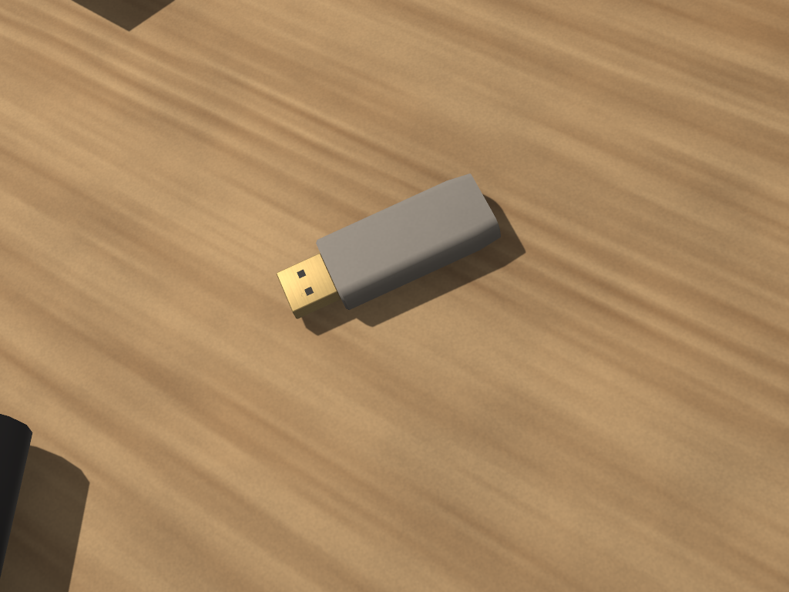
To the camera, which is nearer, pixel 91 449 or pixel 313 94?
pixel 91 449

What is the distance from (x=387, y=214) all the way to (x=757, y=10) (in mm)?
113

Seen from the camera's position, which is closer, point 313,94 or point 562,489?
point 562,489

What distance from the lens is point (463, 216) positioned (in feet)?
0.839

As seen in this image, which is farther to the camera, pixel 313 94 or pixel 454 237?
pixel 313 94

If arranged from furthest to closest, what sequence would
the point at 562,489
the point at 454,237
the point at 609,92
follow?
the point at 609,92 > the point at 454,237 > the point at 562,489

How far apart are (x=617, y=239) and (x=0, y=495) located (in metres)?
0.154

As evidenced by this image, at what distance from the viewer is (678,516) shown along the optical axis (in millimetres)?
226

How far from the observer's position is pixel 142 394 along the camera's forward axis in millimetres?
260

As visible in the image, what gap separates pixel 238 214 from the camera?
0.278m

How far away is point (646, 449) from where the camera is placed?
0.234 metres

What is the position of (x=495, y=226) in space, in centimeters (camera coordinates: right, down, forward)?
(2.4, -1.7, 25.5)

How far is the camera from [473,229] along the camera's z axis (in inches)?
10.00

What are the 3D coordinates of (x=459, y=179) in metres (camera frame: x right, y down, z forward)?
(0.016, -0.028, 0.261)

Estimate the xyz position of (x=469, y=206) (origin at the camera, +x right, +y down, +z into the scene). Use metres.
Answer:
(0.018, -0.022, 0.257)

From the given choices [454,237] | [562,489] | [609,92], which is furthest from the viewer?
[609,92]

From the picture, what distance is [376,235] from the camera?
257 mm

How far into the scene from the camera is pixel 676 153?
26.4 centimetres

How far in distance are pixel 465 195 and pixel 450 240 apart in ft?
0.042

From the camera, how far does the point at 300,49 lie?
11.73 inches

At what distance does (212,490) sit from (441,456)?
2.12 inches

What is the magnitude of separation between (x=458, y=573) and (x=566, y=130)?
0.378 ft

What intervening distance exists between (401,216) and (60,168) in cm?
10.2
